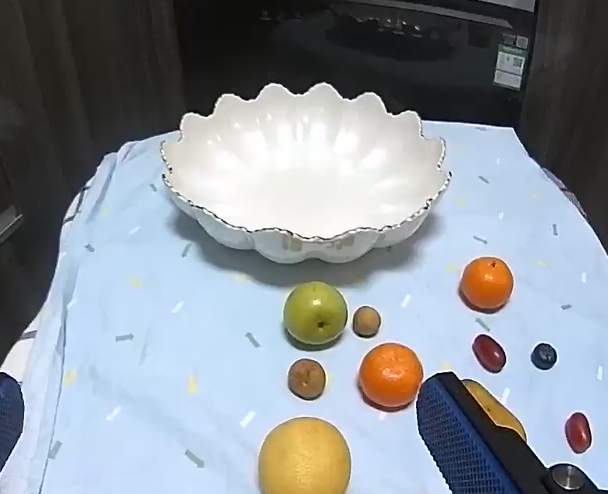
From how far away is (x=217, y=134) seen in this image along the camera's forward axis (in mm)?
521

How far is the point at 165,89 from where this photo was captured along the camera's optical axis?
0.837 meters

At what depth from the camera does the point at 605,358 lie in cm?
34.7

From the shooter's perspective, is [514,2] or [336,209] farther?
[514,2]

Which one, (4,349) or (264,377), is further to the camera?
(4,349)

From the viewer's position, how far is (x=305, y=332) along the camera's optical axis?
1.146ft

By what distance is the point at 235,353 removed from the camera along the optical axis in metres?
0.358

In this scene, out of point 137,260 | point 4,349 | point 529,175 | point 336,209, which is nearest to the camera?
point 137,260

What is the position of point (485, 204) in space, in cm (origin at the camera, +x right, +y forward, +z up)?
(20.3, 50.5, 4.5)

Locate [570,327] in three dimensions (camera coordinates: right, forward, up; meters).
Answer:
(0.238, 0.374, -0.070)

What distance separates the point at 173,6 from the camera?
0.734 meters

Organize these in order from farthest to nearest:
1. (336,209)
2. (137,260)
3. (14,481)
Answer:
1. (336,209)
2. (137,260)
3. (14,481)

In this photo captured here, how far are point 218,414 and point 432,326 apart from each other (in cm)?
18.5

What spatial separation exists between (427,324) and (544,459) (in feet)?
0.487

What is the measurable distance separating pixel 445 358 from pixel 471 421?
0.930 feet

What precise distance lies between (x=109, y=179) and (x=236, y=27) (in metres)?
0.379

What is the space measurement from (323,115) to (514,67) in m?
0.319

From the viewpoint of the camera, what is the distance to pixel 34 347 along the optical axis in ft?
1.113

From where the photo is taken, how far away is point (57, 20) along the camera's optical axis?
54.8 cm

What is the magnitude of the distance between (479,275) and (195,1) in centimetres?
63.6

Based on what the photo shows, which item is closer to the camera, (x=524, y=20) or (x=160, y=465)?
(x=160, y=465)

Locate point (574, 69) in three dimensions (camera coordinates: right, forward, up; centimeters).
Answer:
(41.0, 59.3, 25.2)

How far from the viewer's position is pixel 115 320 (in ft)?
1.215
